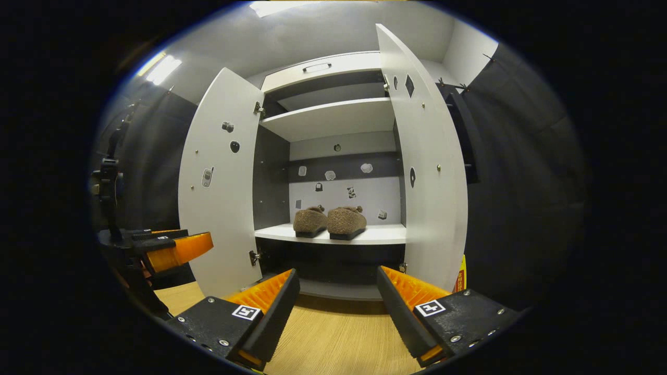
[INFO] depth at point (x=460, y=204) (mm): 127
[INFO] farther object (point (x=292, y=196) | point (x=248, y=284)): point (x=292, y=196)
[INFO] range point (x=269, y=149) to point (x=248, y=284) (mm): 586
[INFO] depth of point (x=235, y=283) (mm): 379
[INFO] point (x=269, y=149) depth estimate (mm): 613
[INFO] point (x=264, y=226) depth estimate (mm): 588
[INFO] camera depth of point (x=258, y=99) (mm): 486
